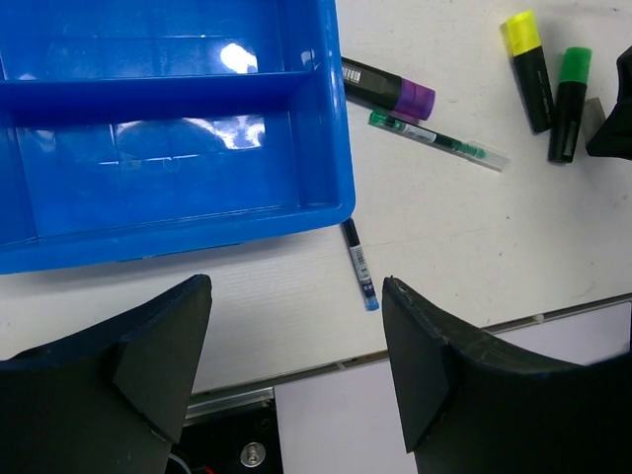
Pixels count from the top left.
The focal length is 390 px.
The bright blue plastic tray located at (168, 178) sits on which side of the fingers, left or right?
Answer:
left
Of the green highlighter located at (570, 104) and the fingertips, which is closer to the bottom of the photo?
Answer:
the fingertips
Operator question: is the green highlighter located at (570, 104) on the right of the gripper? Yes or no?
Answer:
yes
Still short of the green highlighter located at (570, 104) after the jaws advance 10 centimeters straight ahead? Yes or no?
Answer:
yes
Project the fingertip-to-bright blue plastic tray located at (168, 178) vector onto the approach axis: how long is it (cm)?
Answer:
12.2
